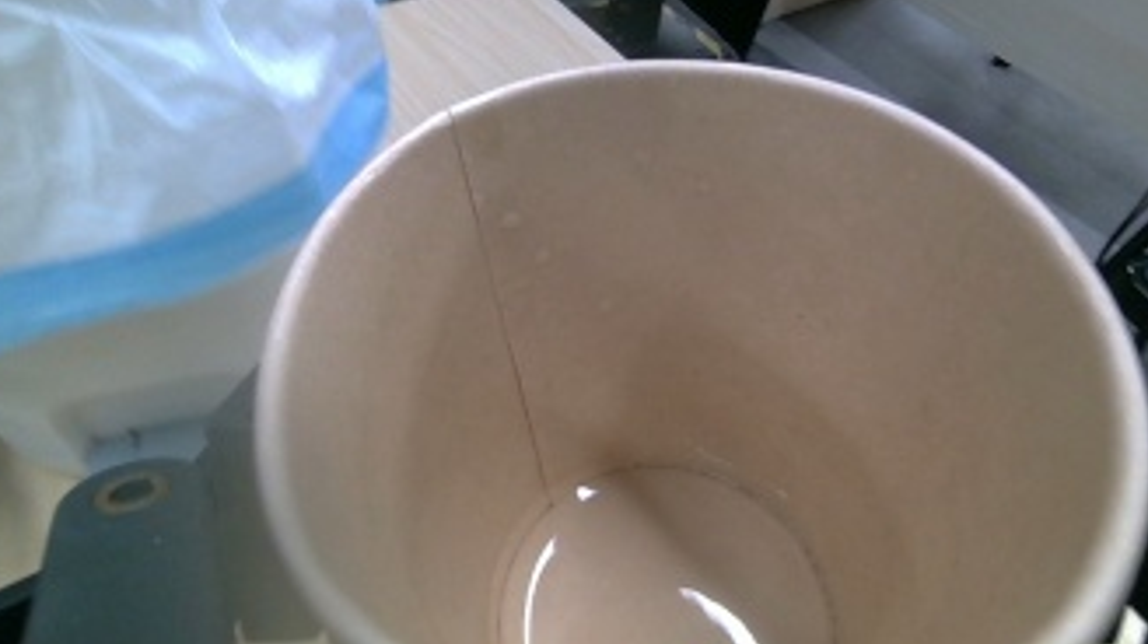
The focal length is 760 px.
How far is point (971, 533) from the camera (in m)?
0.089
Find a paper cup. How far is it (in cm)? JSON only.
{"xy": [712, 390], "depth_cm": 15.8}
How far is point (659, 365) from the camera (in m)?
0.156
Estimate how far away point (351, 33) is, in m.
0.209
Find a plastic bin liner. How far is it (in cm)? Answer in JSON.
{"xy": [61, 110], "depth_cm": 17.1}
